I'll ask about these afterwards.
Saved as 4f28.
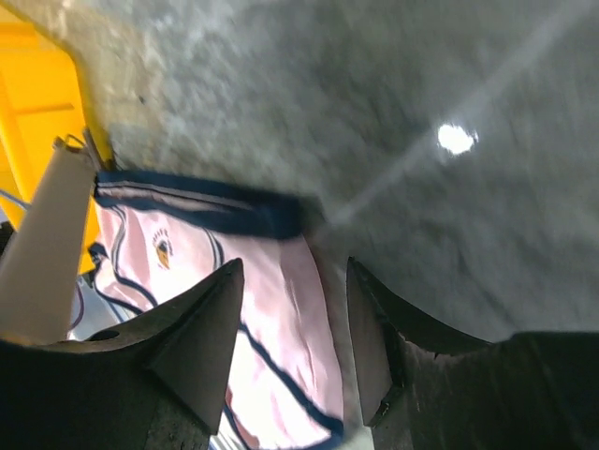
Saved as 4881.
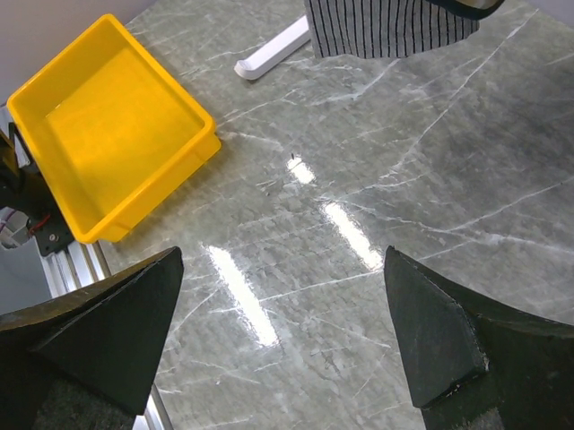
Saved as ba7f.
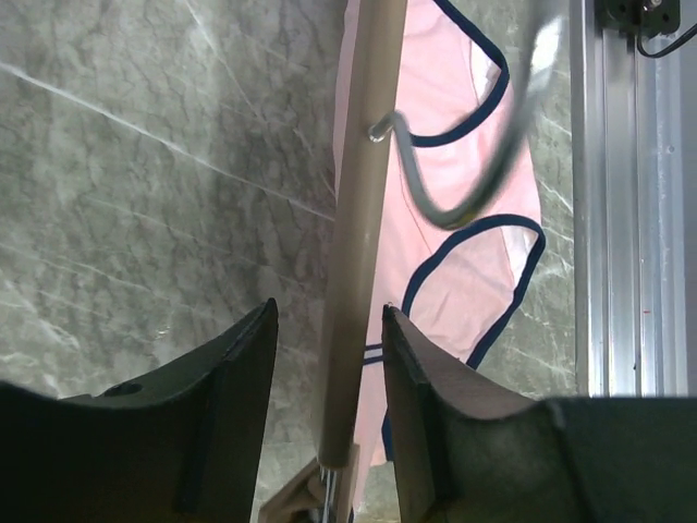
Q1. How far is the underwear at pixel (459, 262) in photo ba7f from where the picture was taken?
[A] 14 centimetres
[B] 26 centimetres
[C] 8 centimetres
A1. B

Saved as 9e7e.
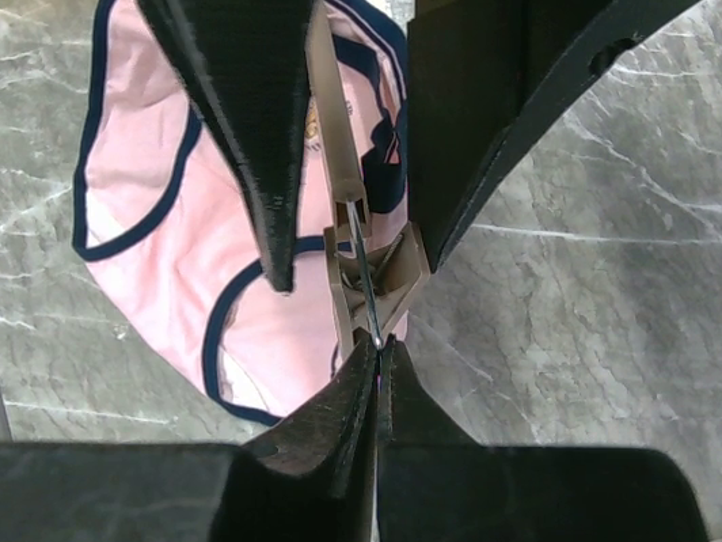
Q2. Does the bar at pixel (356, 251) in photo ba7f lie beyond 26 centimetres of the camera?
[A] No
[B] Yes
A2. A

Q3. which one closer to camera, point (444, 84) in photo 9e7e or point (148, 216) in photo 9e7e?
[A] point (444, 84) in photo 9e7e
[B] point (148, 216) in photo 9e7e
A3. A

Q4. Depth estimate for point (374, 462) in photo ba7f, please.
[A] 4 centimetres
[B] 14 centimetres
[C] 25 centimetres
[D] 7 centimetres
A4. C

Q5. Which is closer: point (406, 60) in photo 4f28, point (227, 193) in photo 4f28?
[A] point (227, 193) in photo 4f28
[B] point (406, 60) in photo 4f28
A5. B

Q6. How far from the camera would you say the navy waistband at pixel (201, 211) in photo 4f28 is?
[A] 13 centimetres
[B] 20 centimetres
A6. B

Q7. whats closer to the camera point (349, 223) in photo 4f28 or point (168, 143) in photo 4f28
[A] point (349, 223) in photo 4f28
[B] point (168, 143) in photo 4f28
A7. A

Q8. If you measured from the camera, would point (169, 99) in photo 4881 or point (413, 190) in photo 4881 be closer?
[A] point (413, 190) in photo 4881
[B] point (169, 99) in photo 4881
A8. A

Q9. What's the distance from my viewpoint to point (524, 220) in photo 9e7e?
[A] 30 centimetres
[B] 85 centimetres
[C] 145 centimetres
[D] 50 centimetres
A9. A

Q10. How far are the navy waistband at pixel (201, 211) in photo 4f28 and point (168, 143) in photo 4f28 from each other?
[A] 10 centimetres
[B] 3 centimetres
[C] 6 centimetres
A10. C

